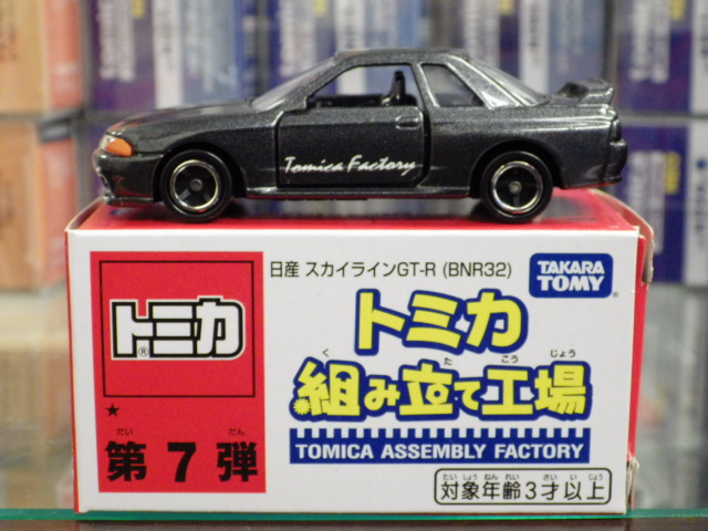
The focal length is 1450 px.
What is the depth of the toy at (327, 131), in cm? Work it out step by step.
Opposite edges: (102, 137), (627, 144)
Physical span ≈ 7.8 cm
Apparent span = √((627 − 102)² + (144 − 137)²) = 525 px
Depth = focal length × physical span / apparent span = 1450 × 7.8 / 525 = 21.5 cm
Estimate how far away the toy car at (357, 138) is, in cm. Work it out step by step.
Opposite edges: (102, 135), (626, 141)
Physical span ≈ 7.8 cm
Apparent span = √((626 − 102)² + (141 − 135)²) = 524 px
Depth = focal length × physical span / apparent span = 1450 × 7.8 / 524 = 21.6 cm
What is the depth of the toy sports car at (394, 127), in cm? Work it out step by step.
Opposite edges: (98, 143), (627, 143)
Physical span ≈ 7.9 cm
Apparent span = 627 − 98 = 529 px
Depth = focal length × physical span / apparent span = 1450 × 7.9 / 529 = 21.7 cm
